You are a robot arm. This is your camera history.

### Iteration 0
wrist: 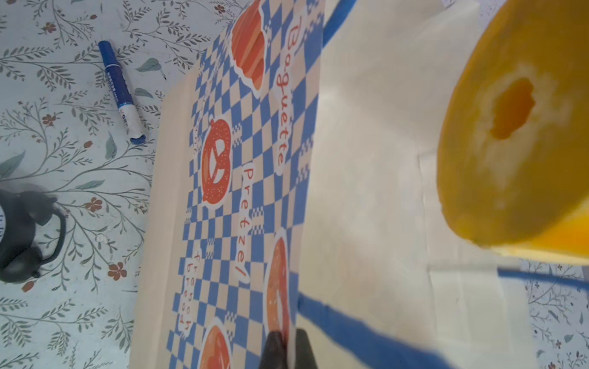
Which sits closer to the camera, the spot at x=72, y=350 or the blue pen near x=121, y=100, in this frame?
The spot at x=72, y=350.

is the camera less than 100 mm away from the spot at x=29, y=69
Nope.

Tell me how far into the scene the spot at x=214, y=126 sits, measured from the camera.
180 mm.

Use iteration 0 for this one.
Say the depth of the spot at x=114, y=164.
339 mm.

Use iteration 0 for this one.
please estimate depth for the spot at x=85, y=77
348 mm.


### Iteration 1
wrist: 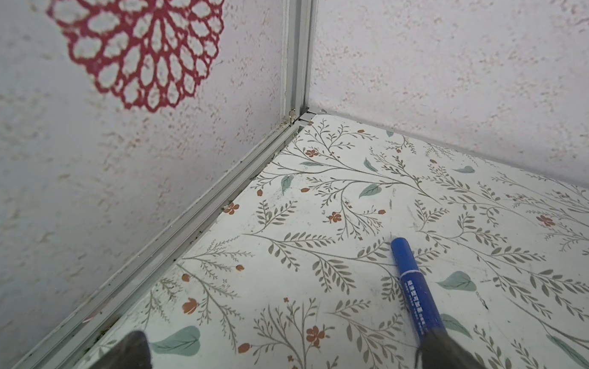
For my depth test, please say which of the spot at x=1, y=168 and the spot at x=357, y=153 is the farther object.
The spot at x=357, y=153.

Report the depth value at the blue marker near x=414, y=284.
221 mm.

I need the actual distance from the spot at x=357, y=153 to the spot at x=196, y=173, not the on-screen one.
205 mm.

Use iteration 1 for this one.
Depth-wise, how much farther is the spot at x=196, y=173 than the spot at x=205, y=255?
95 mm.

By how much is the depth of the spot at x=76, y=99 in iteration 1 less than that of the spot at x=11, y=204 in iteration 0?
64 mm.

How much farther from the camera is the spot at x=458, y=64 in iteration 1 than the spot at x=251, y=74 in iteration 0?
236 mm.

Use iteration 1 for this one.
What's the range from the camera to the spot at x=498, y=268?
256 mm.

